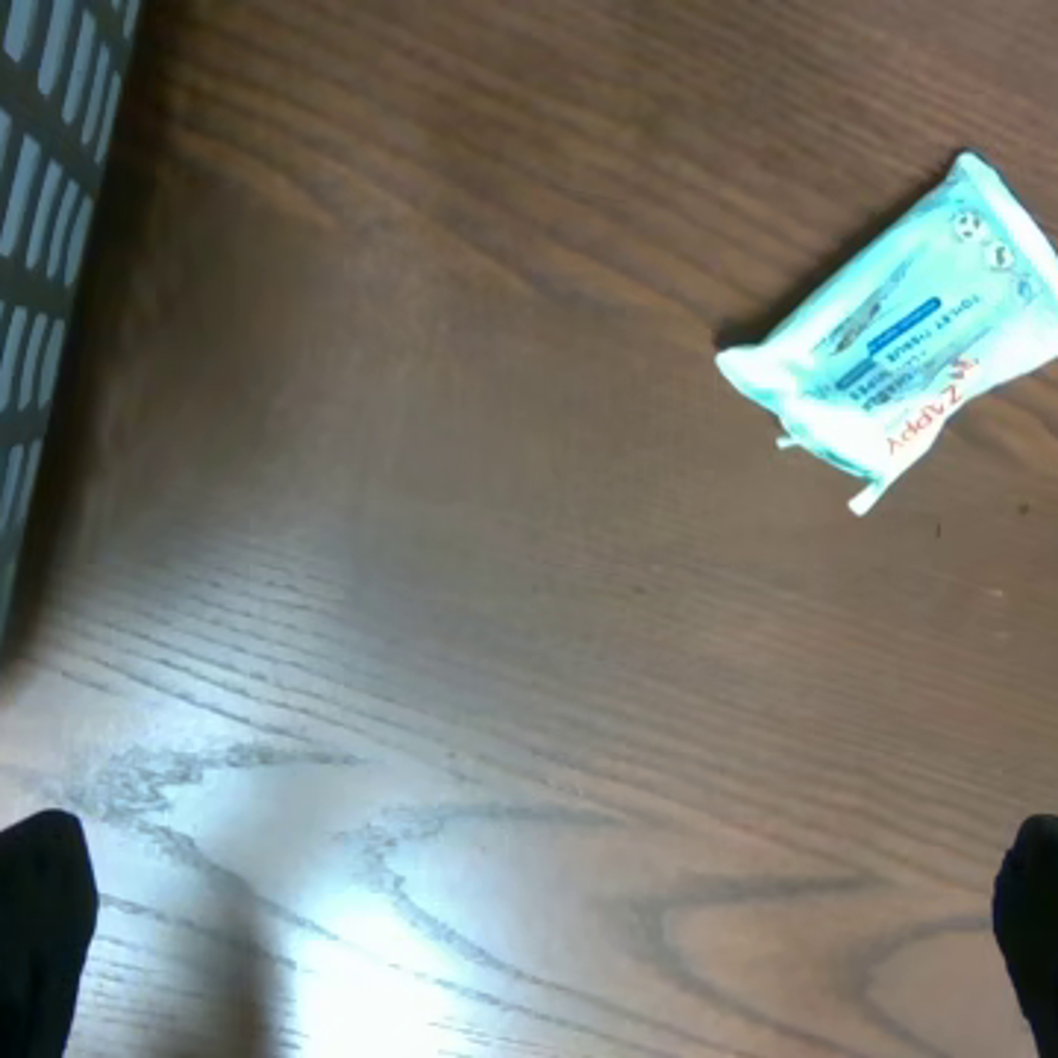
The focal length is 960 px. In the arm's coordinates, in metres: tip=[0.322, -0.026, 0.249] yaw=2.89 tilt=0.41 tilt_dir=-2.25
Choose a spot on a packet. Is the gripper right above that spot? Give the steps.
Packet: at (953, 307)
Where the gripper would land: (409, 562)
Error right in the image ≈ 0.192 m
Error up in the image ≈ 0.095 m
Image right, in the arm's axes = (cos(yaw), sin(yaw)) = (cos(2.89), sin(2.89)) = (-0.969, 0.249)
Image up, in the arm's axes = (-sin(yaw), cos(yaw)) = (-0.249, -0.969)
Move = error right * image right + error up * image up = 0.192 * (-0.969, 0.249) + 0.095 * (-0.249, -0.969) = (-0.210, -0.044) m
New position = tip + move = (0.322, -0.026) + (-0.210, -0.044) = (0.112, -0.070) m
Distance to move = sqrt((-0.210)^2 + (-0.044)^2) = 0.215 m
Lined up (within 0.02 m)? 0.215 >= 0.02, so no
